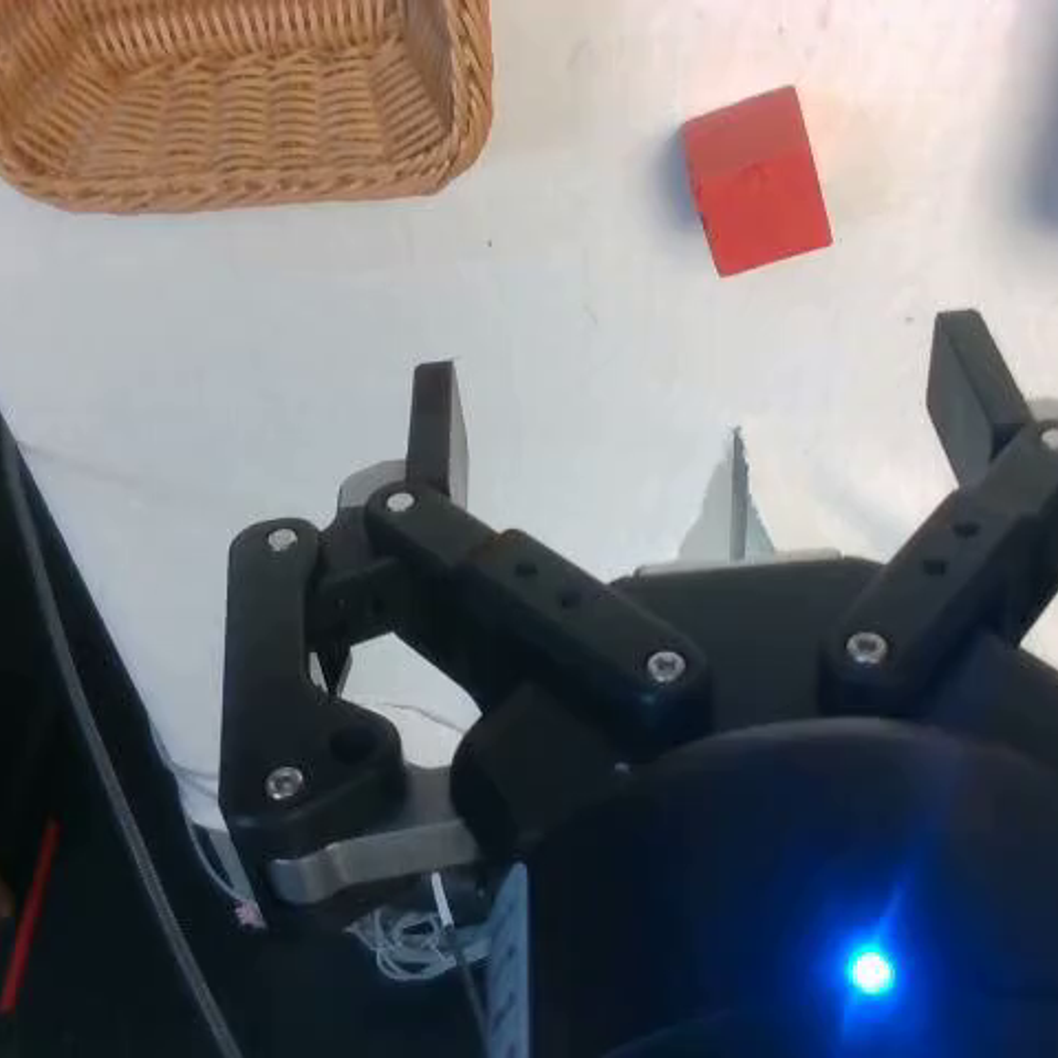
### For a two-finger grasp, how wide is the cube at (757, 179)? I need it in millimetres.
About 48 millimetres across.

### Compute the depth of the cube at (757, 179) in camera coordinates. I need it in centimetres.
I'd say 53.1 centimetres.

